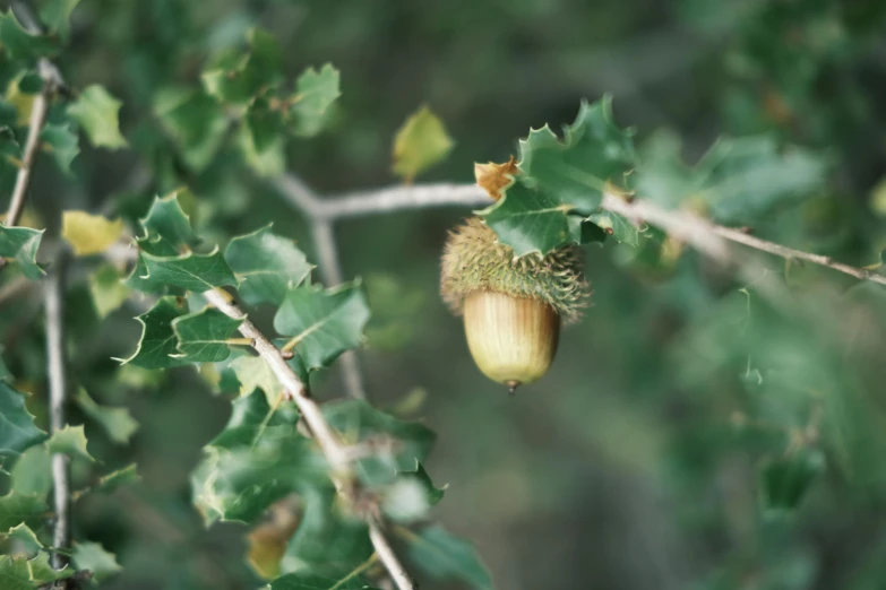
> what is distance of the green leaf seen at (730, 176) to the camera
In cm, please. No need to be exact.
20 cm
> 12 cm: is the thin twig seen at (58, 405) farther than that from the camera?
yes
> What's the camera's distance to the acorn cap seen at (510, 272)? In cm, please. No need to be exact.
20 cm
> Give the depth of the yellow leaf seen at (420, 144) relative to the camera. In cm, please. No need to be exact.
23 cm
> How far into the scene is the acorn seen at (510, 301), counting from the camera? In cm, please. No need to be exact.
20 cm
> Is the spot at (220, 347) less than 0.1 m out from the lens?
no
